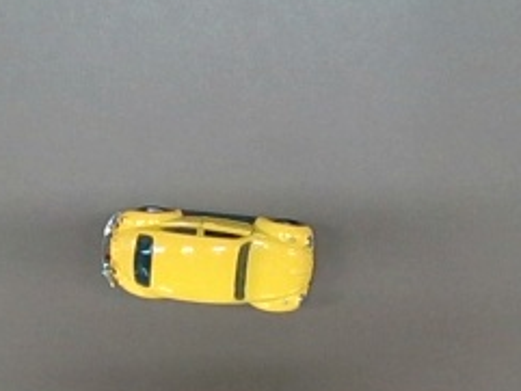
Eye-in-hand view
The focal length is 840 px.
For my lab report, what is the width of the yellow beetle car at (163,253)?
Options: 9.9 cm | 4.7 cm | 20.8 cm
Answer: 4.7 cm
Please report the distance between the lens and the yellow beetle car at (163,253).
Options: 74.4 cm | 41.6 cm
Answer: 41.6 cm
